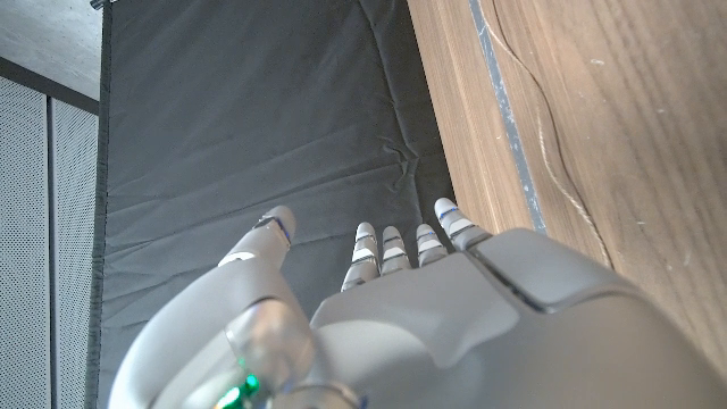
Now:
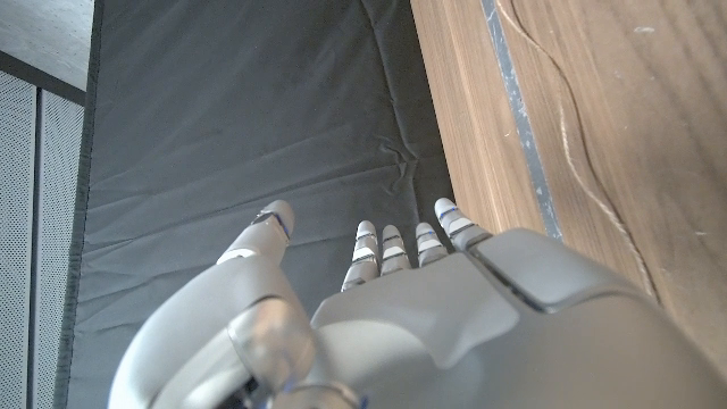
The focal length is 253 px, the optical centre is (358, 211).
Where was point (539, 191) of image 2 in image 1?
[525, 188]
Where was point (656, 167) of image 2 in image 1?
[610, 171]
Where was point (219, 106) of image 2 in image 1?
[228, 112]
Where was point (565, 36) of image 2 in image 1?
[541, 58]
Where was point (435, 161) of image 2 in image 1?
[435, 159]
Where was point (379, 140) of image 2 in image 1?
[382, 140]
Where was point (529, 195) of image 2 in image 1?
[518, 192]
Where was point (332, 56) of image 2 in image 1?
[334, 60]
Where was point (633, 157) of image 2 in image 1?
[594, 162]
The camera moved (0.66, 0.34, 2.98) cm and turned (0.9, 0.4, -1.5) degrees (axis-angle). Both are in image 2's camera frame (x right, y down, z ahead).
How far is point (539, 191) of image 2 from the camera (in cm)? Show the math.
In image 1: (525, 188)
Lens distortion: small
With the camera's turn undone = (525, 188) rotated by (-0.9, -0.4, 1.5) degrees = (523, 196)
Shift in x = 523 - 539 = -16 px
Pixels from centre = 523 - 358 = 165 px
Depth = (focal length · move right - pixels from centre · move ahead) / shift = (253 · 0.66 - 165 · 2.98) / (-16) = (166.98 - 491.7) / (-16) = -324.72 / (-16) = 20.3 cm
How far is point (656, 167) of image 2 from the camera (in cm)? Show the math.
In image 1: (610, 171)
Lens distortion: small
With the camera's turn undone = (610, 171) rotated by (-0.9, -0.4, 1.5) degrees = (607, 182)
Shift in x = 607 - 656 = -49 px
Pixels from centre = 607 - 358 = 249 px
Depth = (focal length · move right - pixels from centre · move ahead) / shift = (253 · 0.66 - 249 · 2.98) / (-49) = (166.98 - 742.02) / (-49) = -575.04 / (-49) = 11.7 cm
